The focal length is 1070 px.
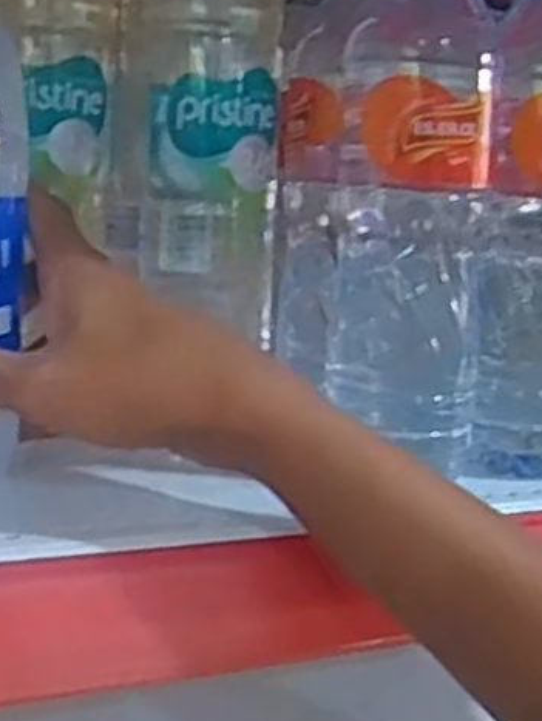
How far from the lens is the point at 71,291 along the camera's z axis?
38.2 cm

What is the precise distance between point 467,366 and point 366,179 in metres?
0.089

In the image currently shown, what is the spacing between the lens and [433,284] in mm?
424

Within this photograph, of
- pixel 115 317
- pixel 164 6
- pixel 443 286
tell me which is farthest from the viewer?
pixel 164 6

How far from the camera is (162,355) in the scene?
0.351 metres

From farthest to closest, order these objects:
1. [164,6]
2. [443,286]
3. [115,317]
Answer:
[164,6] > [443,286] > [115,317]

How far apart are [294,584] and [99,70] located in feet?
0.872

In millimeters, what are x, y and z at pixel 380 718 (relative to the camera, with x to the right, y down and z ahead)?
(62, 202, 602)

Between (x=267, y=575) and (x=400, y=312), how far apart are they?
0.394 ft

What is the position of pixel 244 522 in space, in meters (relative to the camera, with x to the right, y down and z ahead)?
(-0.009, 0.059, 0.393)

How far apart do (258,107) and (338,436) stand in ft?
0.618

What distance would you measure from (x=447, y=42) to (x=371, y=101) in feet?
0.129

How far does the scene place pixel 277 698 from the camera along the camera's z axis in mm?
614

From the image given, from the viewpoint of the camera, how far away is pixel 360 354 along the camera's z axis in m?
0.446

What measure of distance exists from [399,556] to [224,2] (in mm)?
261

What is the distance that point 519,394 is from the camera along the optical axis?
1.512 ft

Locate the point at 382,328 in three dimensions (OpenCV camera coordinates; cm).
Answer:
(4.6, -1.3, 43.8)

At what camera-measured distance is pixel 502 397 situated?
45.7 cm

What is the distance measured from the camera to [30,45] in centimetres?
50.0

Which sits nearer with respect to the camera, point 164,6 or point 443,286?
point 443,286

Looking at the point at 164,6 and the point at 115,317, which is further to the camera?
the point at 164,6

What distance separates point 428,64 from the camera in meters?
0.421
